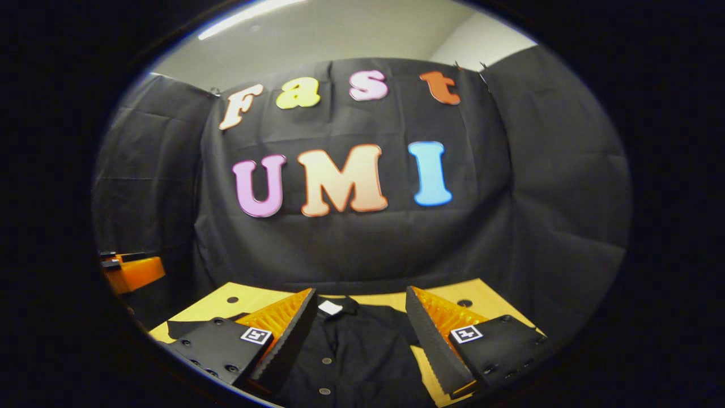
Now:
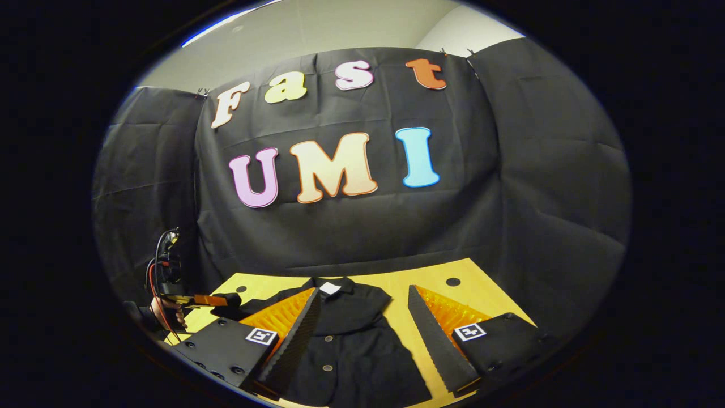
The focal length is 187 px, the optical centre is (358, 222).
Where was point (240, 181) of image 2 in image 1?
[243, 187]
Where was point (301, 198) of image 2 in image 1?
[306, 210]
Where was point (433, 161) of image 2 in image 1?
[445, 178]
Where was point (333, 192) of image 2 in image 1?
[340, 207]
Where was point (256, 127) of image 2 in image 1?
[265, 132]
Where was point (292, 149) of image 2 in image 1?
[300, 158]
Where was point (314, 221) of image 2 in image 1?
[318, 236]
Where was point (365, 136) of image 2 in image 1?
[376, 149]
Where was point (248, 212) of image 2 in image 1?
[249, 221]
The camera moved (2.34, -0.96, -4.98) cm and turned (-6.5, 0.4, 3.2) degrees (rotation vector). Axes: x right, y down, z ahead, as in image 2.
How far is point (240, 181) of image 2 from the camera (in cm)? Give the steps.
In image 1: (243, 187)
Lens distortion: too large to triangulate
Estimated depth ≈ 77.0 cm
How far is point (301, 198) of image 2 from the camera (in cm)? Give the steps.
In image 1: (306, 210)
Lens distortion: small
Without the rotation = (306, 210) rotated by (6.5, -0.4, -3.2) degrees = (303, 191)
Shift in y = 191 − 198 = -7 px, too small to triangulate
Estimated depth ≈ 79.3 cm
